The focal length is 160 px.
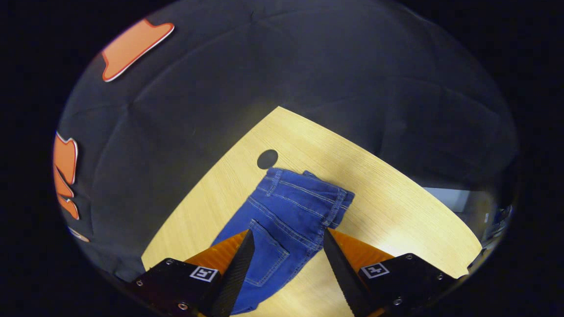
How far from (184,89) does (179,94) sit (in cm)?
1.5

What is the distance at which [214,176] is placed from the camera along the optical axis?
1.160 feet

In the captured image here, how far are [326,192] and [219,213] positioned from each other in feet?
0.689

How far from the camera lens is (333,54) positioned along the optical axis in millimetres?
287

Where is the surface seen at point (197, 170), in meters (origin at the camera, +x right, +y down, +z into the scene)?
(-0.213, 0.032, 0.353)

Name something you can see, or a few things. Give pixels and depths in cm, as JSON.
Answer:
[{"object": "blue jeans", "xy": [287, 216], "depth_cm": 21.8}, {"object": "light wooden table", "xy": [400, 207], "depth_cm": 15.5}]

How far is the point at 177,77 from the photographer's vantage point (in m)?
0.215

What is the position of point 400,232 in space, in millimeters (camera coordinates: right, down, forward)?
(151, 104, 135)

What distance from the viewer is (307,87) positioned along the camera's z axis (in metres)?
0.360

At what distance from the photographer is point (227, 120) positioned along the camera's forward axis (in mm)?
337

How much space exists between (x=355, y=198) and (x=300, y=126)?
0.668 feet

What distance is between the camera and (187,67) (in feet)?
0.707

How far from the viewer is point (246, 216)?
0.248m

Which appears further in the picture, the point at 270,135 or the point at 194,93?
the point at 270,135

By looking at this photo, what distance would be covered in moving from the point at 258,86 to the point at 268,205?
11.37 inches

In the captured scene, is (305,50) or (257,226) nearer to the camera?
(257,226)

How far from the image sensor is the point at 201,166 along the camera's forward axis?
35.7 cm

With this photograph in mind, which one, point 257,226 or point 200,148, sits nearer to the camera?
point 257,226
